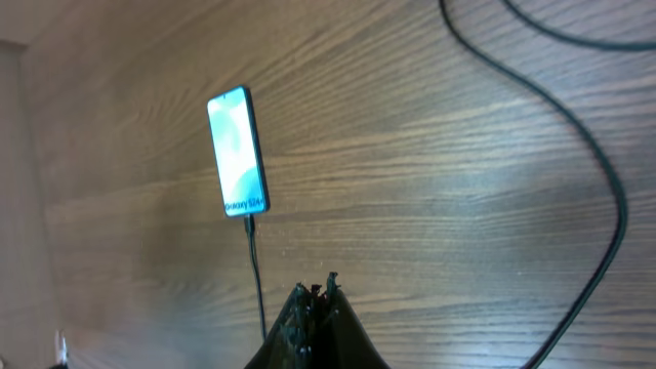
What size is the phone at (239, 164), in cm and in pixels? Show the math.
Real size ≈ 15.6 cm
Opposite edges: (227, 92), (248, 213)
Size in pixels = √((248 − 227)² + (213 − 92)²) = 123 px
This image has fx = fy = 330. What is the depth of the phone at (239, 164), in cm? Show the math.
Distance = focal length × real size ÷ size in pixels = 330 × 15.6 ÷ 123 = 41.9 cm
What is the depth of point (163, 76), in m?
0.50
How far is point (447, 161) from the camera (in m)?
0.30
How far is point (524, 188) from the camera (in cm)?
26.7
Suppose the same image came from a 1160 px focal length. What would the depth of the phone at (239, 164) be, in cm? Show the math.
Distance = focal length × real size ÷ size in pixels = 1160 × 15.6 ÷ 123 = 147.1 cm
